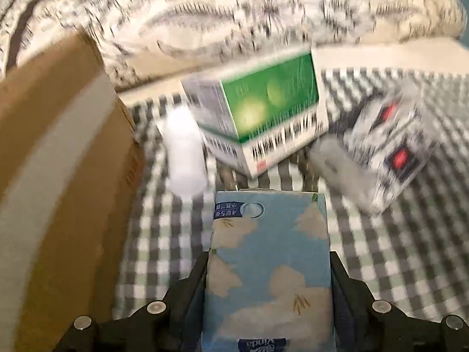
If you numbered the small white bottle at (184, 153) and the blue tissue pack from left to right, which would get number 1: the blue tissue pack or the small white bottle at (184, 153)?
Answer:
the small white bottle
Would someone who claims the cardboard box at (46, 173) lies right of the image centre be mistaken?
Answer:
yes
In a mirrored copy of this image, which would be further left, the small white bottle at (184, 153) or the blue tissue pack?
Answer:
the blue tissue pack
